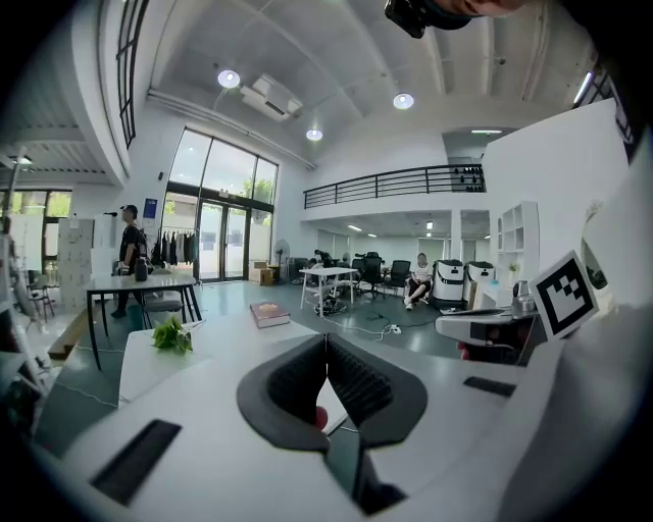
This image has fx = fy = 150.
The range from the camera to pixel column 455, row 165 is 10 ft.
The distance from the camera to pixel column 310, row 322 comes out to 8 ft.
For pixel column 197, row 232 versus pixel column 440, row 284, closer to the camera is pixel column 440, row 284.
From the viewpoint of this photo, pixel column 332, row 192 is 18 ft away.
From where the picture was taken, pixel column 414, row 142 is about 12 ft away.
The depth at pixel column 297, row 231 is 20 ft.
